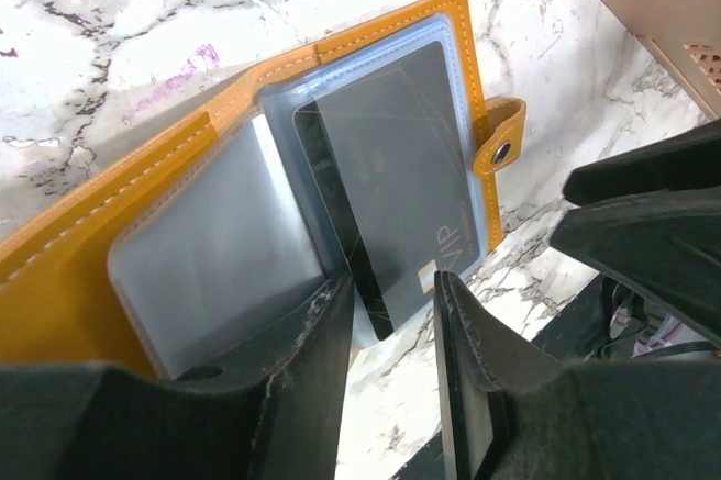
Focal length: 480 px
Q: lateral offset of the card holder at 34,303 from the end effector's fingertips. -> Left: 6.2 cm
